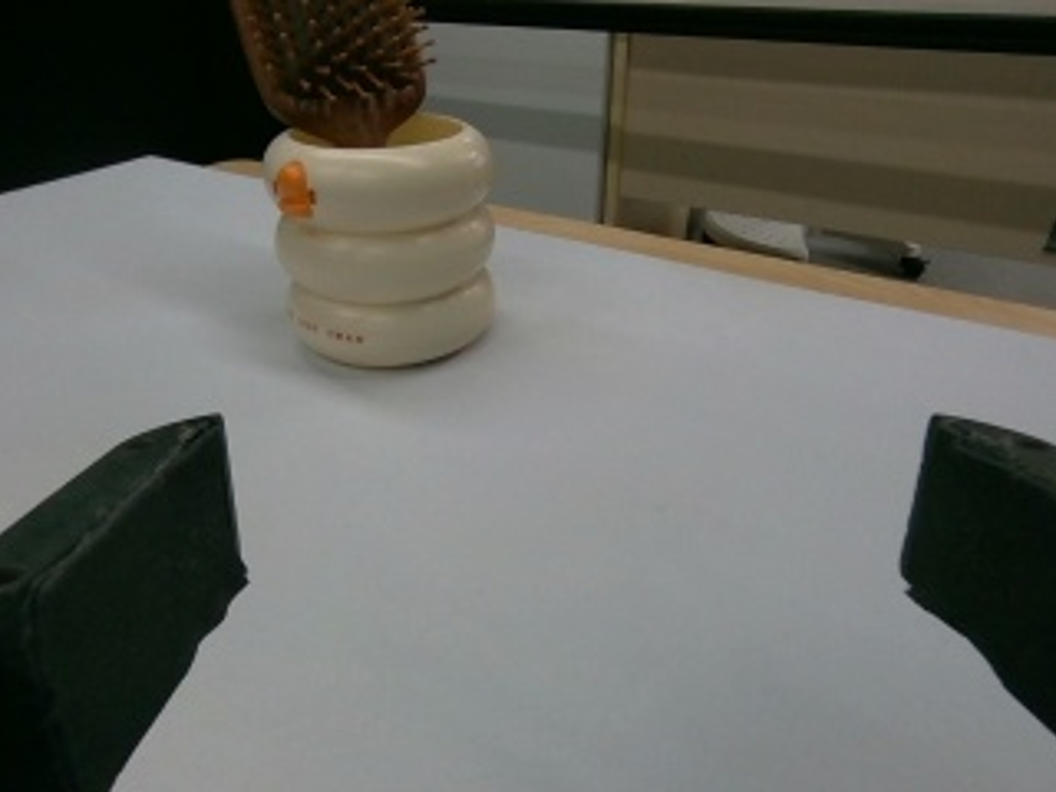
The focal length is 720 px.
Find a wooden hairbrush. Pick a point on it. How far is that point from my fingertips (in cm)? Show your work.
Where the fingertips would meet: pixel (560, 437), depth ≈ 11.2 cm
Wooden hairbrush: pixel (331, 51), depth ≈ 31.5 cm
Ahead = object depth − fingertip depth = 31.5 − 11.2 = 20.3 cm
Right of the fingertips ≈ -8.5 cm
Down from the fingertips ≈ -15.8 cm
Distance = √(ahead² + right² + down²) = √(20.3² + (-8.5)² + (-15.8)²) = 27.1 cm
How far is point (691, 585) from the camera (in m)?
0.22
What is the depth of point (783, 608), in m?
0.21
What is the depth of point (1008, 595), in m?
0.08
